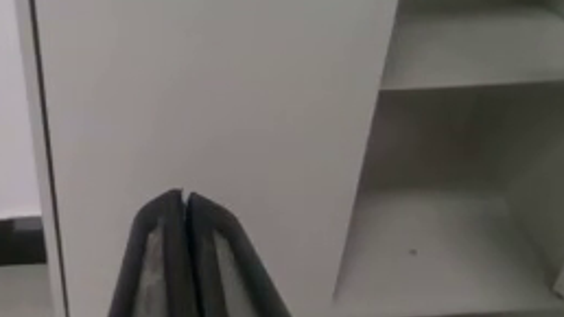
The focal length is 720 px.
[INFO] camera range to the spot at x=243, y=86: 18.5 in
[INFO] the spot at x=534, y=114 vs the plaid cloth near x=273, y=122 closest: Plaid cloth not found
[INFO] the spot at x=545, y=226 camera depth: 27.0 in
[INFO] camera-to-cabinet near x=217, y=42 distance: 17.7 in
